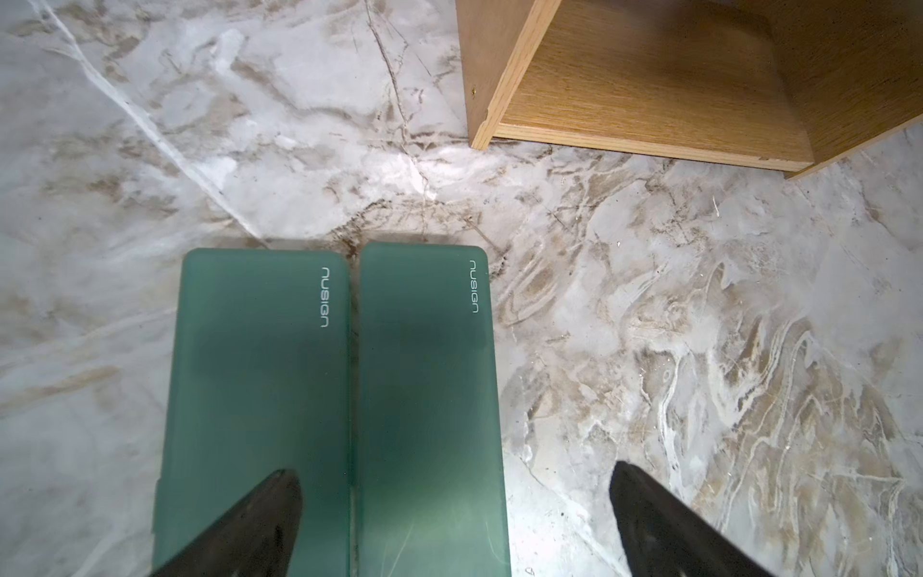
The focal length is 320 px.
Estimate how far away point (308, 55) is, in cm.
20.1
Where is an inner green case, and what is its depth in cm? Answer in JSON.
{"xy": [430, 495], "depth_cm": 14.5}
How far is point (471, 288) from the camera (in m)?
0.170
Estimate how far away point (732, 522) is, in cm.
21.3
